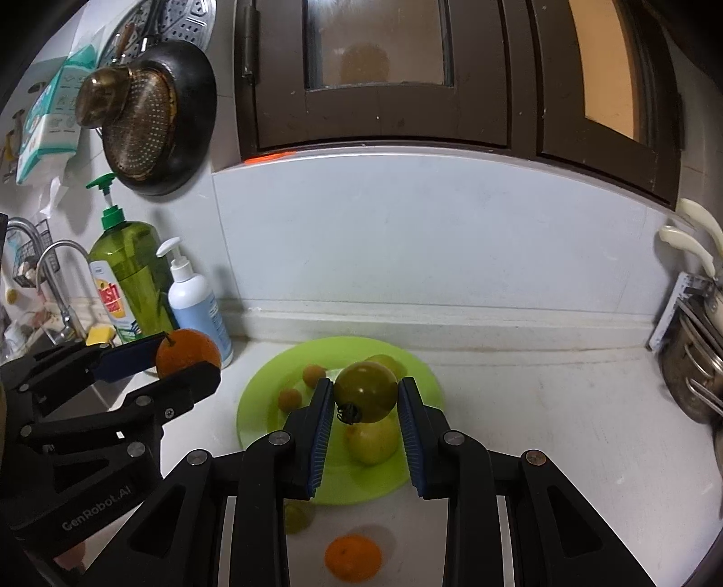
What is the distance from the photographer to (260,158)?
11.58 inches

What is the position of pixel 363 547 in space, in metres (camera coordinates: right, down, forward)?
(-0.002, 0.170, 0.147)

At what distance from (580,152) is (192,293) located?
21.37 inches

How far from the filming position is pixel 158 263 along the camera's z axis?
279 millimetres

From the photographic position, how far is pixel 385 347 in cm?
35.2

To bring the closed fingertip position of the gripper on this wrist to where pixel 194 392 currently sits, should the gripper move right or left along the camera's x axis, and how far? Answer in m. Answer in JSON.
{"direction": "left", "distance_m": 0.081}

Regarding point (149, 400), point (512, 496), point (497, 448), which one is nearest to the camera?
point (512, 496)

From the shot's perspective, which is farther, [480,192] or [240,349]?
[240,349]

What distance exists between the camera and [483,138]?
28.1 centimetres

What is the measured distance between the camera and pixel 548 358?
13.28 inches

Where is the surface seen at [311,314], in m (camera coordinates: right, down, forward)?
(-0.074, 0.005, 0.374)

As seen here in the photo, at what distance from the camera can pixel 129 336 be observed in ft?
0.899

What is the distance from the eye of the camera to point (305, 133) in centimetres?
30.4

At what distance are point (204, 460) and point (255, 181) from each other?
30.5 cm

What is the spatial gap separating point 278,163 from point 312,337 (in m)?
0.234

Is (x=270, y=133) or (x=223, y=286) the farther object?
(x=223, y=286)

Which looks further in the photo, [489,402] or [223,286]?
[223,286]

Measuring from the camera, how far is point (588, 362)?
1.047ft

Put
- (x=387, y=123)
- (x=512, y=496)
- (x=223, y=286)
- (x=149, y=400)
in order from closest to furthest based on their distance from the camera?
(x=512, y=496) < (x=149, y=400) < (x=387, y=123) < (x=223, y=286)

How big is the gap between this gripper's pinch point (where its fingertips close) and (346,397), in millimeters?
20

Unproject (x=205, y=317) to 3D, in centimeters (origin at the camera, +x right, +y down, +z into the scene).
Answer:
(-19.5, 0.9, 30.0)

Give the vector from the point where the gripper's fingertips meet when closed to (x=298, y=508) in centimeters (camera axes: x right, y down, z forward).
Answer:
(-5.7, 12.9, 5.6)

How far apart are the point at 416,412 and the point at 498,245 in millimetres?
268

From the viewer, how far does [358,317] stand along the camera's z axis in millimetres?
365

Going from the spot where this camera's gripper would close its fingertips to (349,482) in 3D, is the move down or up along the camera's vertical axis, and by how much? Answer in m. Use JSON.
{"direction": "down", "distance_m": 0.115}

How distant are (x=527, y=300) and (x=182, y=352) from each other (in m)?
0.375

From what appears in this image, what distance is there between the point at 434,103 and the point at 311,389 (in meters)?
0.380
